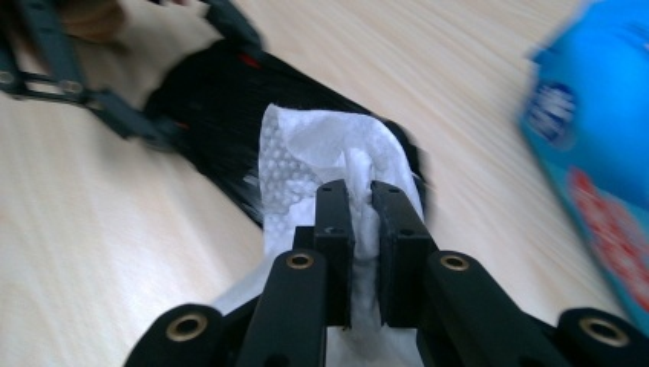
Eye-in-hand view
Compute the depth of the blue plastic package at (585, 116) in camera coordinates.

0.139m or so.

